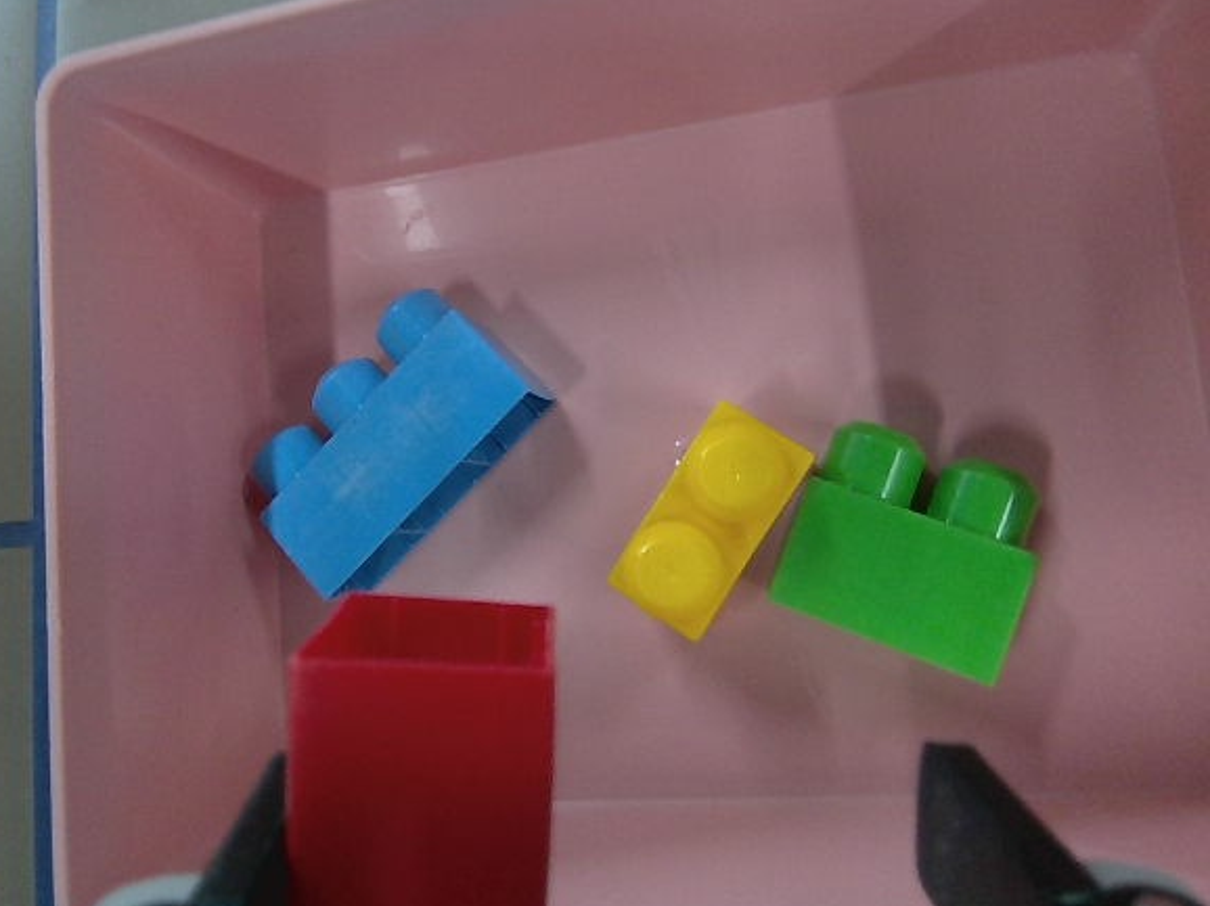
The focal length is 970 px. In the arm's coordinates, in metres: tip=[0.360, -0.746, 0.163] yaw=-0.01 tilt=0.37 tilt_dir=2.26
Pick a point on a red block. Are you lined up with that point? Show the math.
Red block: at (417, 754)
Going straight down, the gripper lands at: (616, 771)
Offset right in the image ≈ -0.014 m
Offset up in the image ≈ 0.010 m
Image right, in the arm's axes = (cos(yaw), sin(yaw)) = (cos(-0.01), sin(-0.01)) = (1.000, -0.010)
Image up, in the arm's axes = (-sin(yaw), cos(yaw)) = (0.010, 1.000)
Move = offset right × image right + offset up × image up = -0.014 × (1.000, -0.010) + 0.010 × (0.010, 1.000) = (-0.014, 0.010) m
Goal = tip + move = (0.360, -0.746) + (-0.014, 0.010) = (0.346, -0.736) m
Distance to move = √((-0.014)² + 0.010²) = 0.017 m
Lined up (within 0.02 m)? 0.017 < 0.02, so yes
